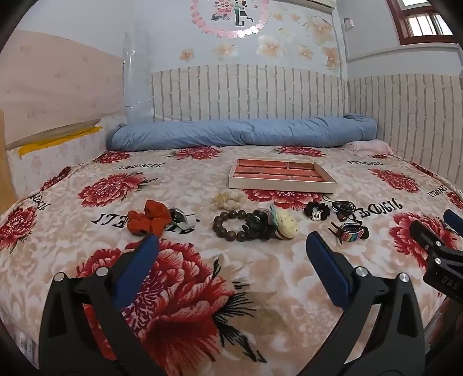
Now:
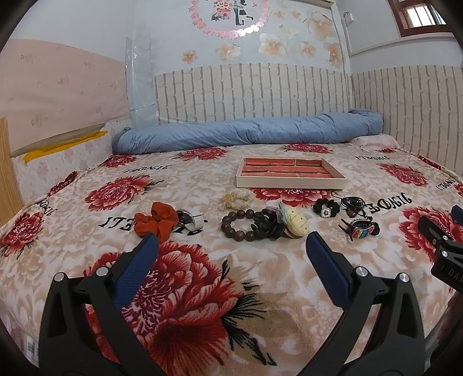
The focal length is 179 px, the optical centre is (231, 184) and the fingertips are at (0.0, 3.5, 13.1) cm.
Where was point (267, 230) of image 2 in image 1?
[258, 231]
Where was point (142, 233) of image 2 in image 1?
[135, 231]
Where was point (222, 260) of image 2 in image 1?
[213, 259]
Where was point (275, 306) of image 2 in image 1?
[264, 304]
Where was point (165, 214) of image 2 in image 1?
[158, 212]
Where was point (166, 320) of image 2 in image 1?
[159, 316]
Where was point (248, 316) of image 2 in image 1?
[238, 314]
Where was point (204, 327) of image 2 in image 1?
[196, 324]
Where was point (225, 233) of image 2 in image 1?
[217, 233]
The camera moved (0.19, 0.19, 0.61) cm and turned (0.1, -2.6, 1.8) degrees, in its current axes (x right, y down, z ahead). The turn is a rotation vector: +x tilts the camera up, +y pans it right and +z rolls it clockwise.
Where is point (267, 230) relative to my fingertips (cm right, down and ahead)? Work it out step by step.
Same point in image 1: (258, 231)
Lens distortion: small
Corrected for the turn = (258, 231) rotated by (-0.1, 2.6, -1.8) degrees = (268, 231)
Disparity in x = 268 − 267 = 1 px, too small to triangulate
Estimated depth ≈ 29.3 cm
Right of the camera ≈ 6.2 cm
Down from the camera ≈ 7.9 cm
From the fingertips = (right, down, depth) − fingertips = (6.2, 7.9, 29.3) − (0.0, 3.5, 13.1) = (6.2, 4.4, 16.2) cm
Between the fingers? no
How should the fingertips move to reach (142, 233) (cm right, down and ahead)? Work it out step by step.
Same point in image 1: (135, 231)
Lens distortion: too large to triangulate
Estimated depth ≈ 29.3 cm
Right of the camera ≈ -16.4 cm
Down from the camera ≈ 9.2 cm
From the fingertips = (right, down, depth) − fingertips = (-16.4, 9.2, 29.3) − (0.0, 3.5, 13.1) = (-16.4, 5.7, 16.2) cm
Between the fingers? no
